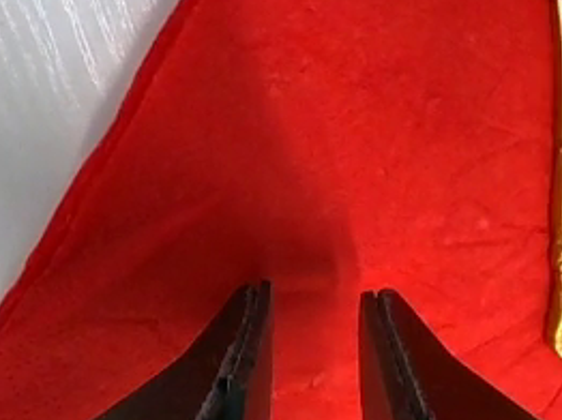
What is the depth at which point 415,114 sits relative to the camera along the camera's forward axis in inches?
5.93

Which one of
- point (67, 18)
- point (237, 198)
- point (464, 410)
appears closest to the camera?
point (464, 410)

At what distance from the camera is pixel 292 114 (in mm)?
141

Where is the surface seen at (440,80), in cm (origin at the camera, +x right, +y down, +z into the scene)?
(2.9, -2.3, 15.0)

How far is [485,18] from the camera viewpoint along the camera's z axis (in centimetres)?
14.8

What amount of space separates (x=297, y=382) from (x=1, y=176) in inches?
2.73

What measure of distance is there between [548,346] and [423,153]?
63mm

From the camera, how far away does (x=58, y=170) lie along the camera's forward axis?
0.131 metres

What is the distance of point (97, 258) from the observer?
139 mm

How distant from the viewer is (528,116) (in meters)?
0.161

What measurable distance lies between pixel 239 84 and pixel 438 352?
0.177 ft

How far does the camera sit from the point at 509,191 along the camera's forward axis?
166 millimetres

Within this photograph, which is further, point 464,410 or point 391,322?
point 391,322

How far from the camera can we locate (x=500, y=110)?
0.158 metres

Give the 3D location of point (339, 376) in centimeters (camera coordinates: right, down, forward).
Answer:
(1.2, 3.3, 16.8)

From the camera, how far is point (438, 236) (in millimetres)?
164

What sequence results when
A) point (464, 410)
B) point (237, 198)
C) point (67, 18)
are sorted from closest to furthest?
point (464, 410), point (67, 18), point (237, 198)

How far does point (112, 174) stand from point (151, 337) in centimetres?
3.1

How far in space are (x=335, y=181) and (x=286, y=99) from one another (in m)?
0.019

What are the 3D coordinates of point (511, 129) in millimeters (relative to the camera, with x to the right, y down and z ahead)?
(45, -16, 160)
